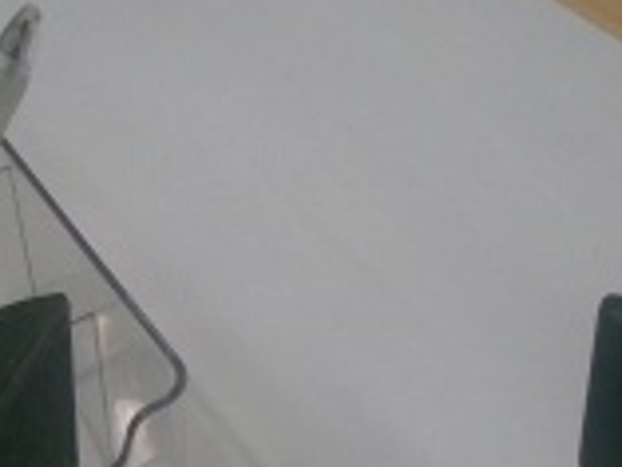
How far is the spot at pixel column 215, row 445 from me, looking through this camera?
The depth is 10.6 inches.
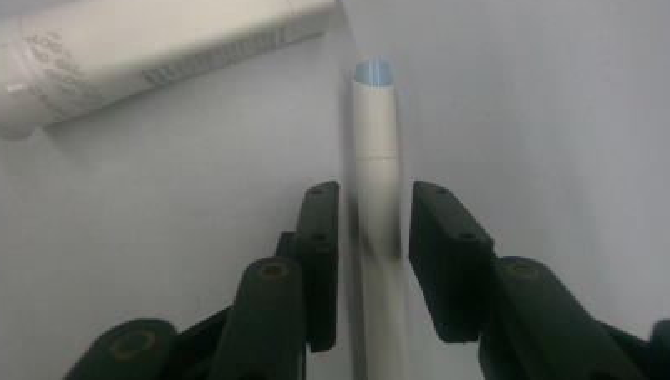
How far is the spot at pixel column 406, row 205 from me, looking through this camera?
The depth is 4.5 inches.
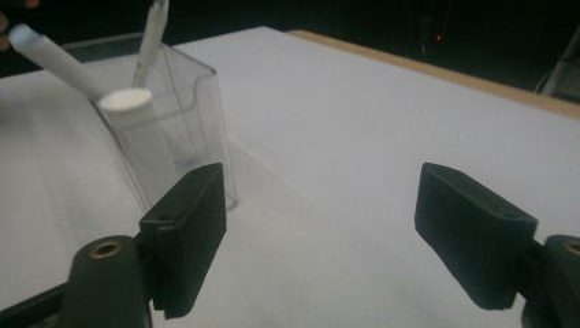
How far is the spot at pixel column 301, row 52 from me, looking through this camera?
The depth is 20.8 inches.
